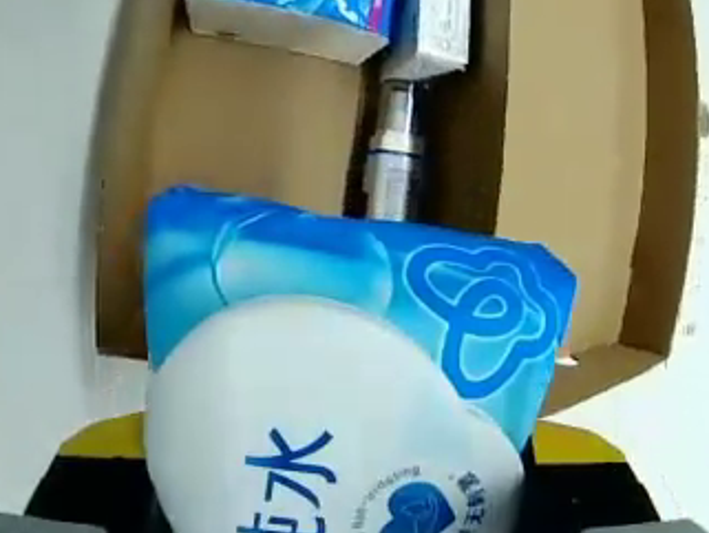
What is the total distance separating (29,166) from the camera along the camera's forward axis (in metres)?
0.207

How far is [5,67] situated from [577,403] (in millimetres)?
344

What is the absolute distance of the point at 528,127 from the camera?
7.58 inches

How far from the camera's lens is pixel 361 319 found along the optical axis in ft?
0.259

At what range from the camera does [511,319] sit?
0.091 metres

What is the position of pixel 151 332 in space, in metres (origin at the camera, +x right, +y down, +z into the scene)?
(-0.041, 0.014, 0.088)

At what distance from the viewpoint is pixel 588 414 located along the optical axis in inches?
13.77

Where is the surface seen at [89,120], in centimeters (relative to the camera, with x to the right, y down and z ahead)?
(-14.4, -7.6, 21.4)

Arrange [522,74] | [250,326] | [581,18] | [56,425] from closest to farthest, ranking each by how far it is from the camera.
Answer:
[250,326], [522,74], [581,18], [56,425]

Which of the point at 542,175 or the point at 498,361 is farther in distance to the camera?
the point at 542,175

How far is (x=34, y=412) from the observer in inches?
8.87

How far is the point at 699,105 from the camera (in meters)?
0.222

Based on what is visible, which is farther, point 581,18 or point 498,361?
point 581,18

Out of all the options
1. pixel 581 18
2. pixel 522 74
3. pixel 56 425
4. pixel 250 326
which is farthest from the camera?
pixel 56 425

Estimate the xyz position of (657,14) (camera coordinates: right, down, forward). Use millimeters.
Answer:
(214, -164, 235)

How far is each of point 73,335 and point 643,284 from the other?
0.349m

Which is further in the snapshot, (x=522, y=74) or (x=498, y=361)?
(x=522, y=74)

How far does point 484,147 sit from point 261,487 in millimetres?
172

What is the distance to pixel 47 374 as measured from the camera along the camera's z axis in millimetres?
226

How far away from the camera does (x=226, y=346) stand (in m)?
0.074

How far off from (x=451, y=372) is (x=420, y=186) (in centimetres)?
16.6

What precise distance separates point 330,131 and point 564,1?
15.0 centimetres

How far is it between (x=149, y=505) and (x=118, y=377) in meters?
0.199
